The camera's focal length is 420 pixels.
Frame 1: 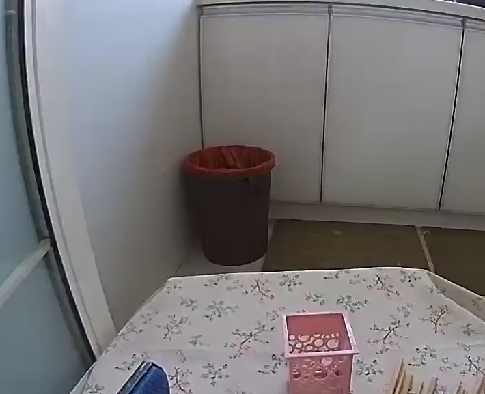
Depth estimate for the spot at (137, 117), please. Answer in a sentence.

The spot at (137, 117) sits about 944 mm away.

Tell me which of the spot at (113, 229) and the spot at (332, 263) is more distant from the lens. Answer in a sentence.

The spot at (332, 263) is further away.

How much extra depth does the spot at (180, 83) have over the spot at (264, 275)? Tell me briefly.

Roughly 478 mm.

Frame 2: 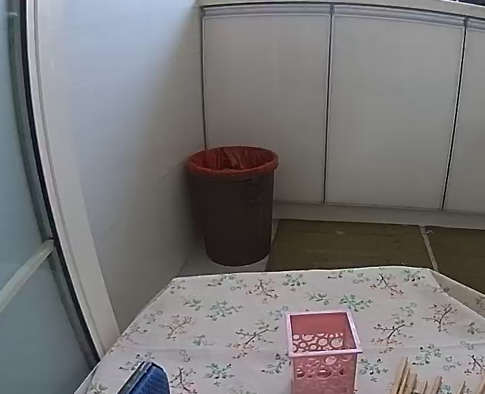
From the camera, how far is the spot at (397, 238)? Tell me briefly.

1297 mm from the camera.

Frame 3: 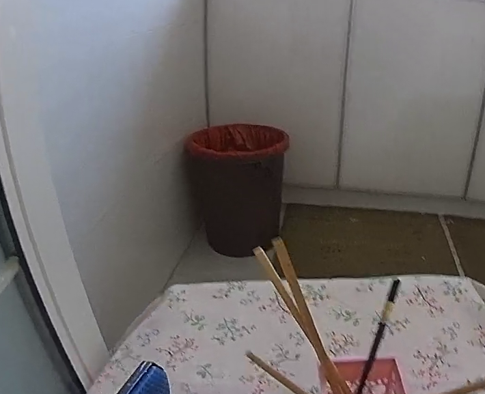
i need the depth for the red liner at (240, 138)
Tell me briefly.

About 1180 mm from the camera.

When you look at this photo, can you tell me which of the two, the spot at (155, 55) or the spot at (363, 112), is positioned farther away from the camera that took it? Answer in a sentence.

The spot at (363, 112) is the farther one.

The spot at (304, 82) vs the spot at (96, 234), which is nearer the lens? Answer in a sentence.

The closer one is the spot at (96, 234).

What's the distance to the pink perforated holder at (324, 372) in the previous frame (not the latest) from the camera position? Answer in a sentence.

I'd estimate 409 mm.

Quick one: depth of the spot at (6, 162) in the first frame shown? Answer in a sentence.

It's roughly 424 mm from the lens.

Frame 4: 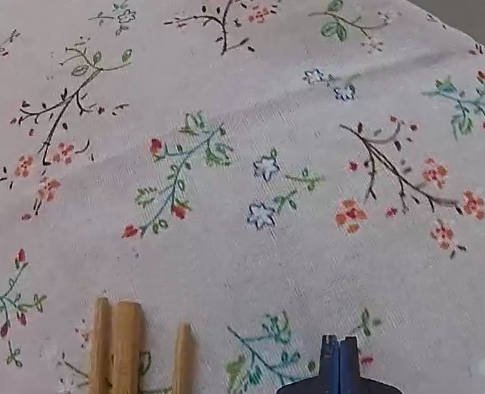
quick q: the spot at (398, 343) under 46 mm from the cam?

No

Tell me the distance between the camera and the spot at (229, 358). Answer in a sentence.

The camera is 119 mm from the spot at (229, 358).

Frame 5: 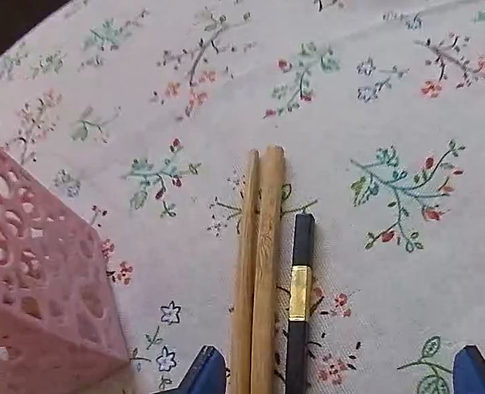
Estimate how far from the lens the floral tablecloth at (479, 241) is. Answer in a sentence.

Its depth is about 134 mm.

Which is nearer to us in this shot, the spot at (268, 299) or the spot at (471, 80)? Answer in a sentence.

The spot at (268, 299) is nearer.

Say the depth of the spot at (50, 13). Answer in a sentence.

I'd estimate 733 mm.

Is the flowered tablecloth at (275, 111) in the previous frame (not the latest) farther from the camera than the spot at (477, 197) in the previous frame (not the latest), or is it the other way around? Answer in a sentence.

The flowered tablecloth at (275, 111) in the previous frame (not the latest) is deeper.

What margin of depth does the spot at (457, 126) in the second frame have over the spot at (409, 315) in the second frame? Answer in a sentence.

The spot at (457, 126) in the second frame sits 596 mm further back.

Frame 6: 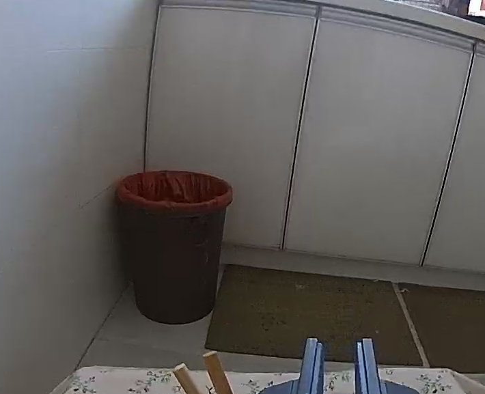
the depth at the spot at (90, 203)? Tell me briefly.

Roughly 824 mm.

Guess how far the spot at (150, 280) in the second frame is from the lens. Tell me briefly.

1030 mm or so.

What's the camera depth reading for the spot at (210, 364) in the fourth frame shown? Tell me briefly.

119 mm or so.

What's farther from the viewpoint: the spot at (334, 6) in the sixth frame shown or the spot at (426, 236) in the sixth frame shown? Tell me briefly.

the spot at (426, 236) in the sixth frame shown

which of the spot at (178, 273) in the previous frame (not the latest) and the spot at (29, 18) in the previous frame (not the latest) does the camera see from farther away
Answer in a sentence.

The spot at (29, 18) in the previous frame (not the latest) is the more distant one.

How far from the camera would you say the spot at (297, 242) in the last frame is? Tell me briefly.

1134 mm, roughly.

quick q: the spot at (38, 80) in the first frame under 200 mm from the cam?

No

